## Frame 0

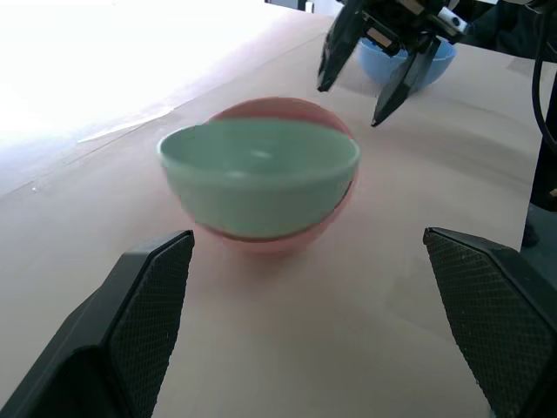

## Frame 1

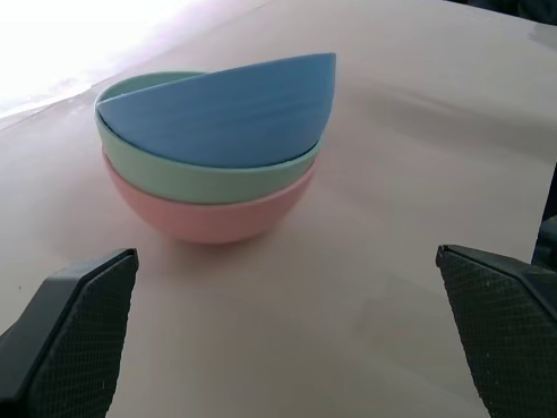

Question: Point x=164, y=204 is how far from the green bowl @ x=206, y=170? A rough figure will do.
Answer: 3 centimeters.

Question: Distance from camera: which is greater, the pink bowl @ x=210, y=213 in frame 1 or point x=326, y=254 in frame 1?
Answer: Point x=326, y=254 in frame 1.

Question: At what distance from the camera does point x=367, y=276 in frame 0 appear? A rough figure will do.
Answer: 24 centimeters.

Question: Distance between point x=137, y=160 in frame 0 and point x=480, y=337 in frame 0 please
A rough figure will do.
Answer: 33 centimeters.

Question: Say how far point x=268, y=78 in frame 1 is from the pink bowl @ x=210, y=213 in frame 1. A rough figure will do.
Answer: 7 centimeters.

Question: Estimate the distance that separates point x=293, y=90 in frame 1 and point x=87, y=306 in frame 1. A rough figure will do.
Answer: 16 centimeters.

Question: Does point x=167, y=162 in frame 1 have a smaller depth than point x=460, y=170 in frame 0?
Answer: Yep.

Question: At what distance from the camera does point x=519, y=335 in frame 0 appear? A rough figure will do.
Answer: 6 centimeters.

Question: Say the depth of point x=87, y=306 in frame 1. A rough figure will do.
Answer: 7 centimeters.

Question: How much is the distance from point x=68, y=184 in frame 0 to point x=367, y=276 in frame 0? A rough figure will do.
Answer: 27 centimeters.

